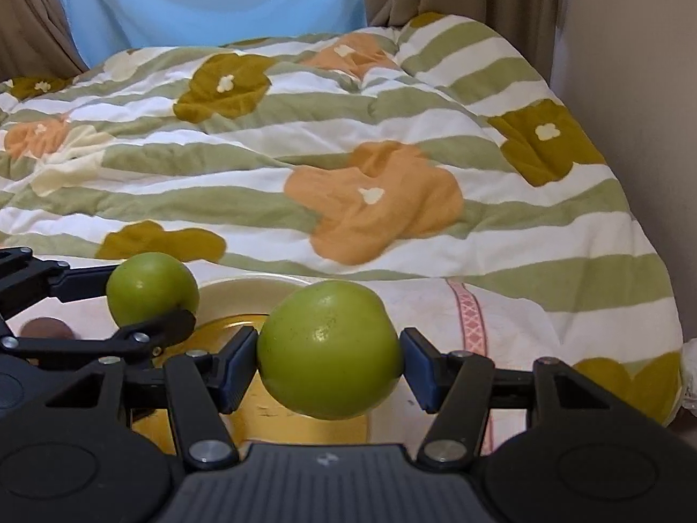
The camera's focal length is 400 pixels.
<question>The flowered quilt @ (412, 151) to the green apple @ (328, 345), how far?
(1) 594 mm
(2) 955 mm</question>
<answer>1</answer>
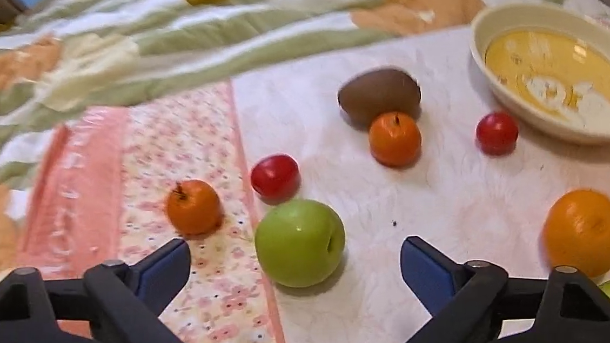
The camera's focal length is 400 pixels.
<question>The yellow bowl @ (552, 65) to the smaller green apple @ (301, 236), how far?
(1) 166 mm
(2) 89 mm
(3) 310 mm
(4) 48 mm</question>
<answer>3</answer>
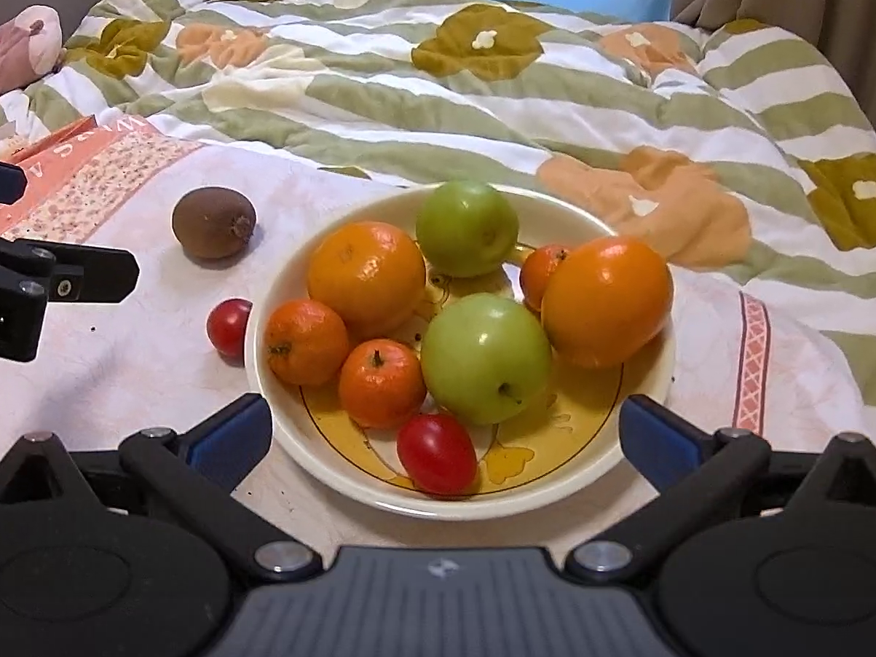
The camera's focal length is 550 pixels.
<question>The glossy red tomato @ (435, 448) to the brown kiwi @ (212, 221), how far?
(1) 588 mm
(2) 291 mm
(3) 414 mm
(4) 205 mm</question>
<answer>4</answer>
